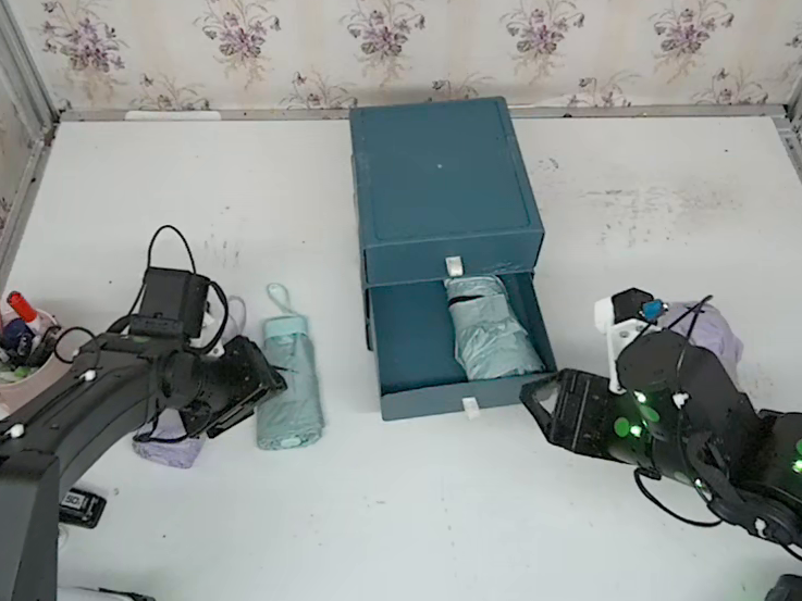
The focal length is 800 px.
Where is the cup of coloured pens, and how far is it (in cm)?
(8, 328), 87.8 cm
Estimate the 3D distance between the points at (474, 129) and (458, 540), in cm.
44.3
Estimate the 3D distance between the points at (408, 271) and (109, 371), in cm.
32.2
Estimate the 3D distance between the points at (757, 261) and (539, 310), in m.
0.399
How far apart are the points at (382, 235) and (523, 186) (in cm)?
16.4
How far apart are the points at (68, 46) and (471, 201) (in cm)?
68.9
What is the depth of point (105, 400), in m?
0.575
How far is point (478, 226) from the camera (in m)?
0.819
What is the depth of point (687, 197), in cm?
113.4
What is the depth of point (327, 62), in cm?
120.1
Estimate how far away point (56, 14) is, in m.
1.128
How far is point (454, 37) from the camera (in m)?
1.178
